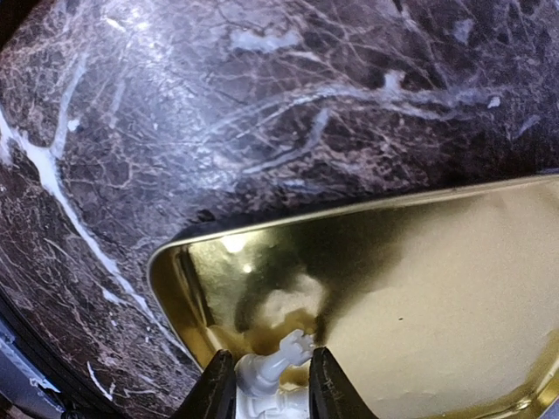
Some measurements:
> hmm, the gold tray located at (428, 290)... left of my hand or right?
Right.
